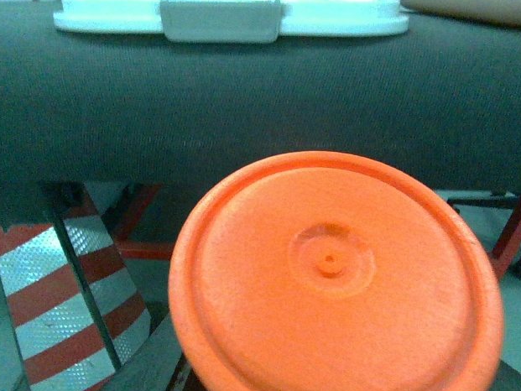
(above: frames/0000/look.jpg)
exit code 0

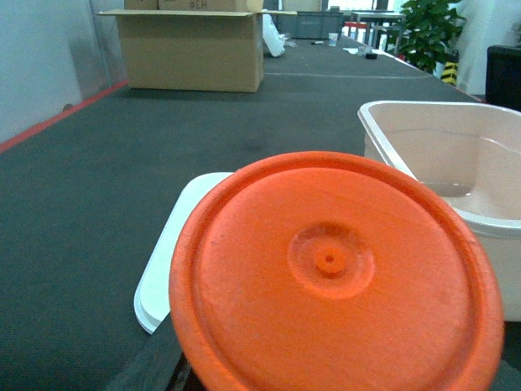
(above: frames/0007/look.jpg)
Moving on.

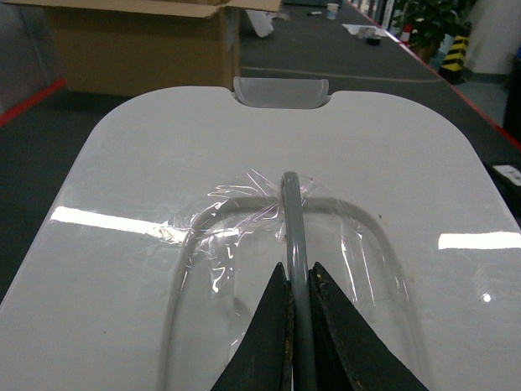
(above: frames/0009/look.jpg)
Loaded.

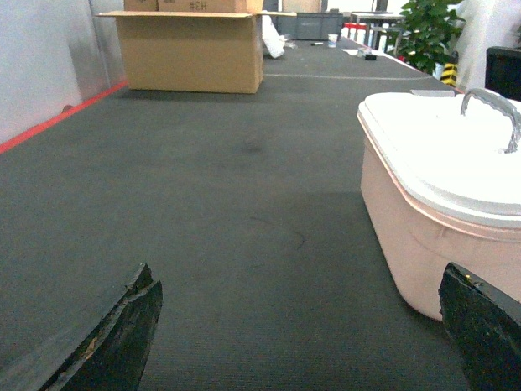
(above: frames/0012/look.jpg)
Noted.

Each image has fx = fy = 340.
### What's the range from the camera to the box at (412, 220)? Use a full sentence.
The estimated depth of the box at (412, 220) from the camera is 30.1 centimeters.

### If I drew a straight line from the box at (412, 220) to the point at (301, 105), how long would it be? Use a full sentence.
Measured point to point, the box at (412, 220) and the point at (301, 105) are 81.3 centimeters apart.

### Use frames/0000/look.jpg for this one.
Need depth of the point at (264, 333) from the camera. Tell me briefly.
The point at (264, 333) is at a depth of 5.8 centimeters.

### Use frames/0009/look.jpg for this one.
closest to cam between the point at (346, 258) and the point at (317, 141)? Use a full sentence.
Of the point at (346, 258) and the point at (317, 141), the one in front from the camera's view is the point at (346, 258).

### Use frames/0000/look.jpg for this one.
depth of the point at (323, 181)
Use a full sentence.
From where the picture was taken, the point at (323, 181) is about 6.7 centimeters away.

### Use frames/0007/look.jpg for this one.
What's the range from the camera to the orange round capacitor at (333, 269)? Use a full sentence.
The orange round capacitor at (333, 269) has a depth from the camera of 6.4 centimeters.

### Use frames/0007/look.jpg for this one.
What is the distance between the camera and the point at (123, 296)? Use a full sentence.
Measured from the camera, the point at (123, 296) is 37.9 centimeters away.

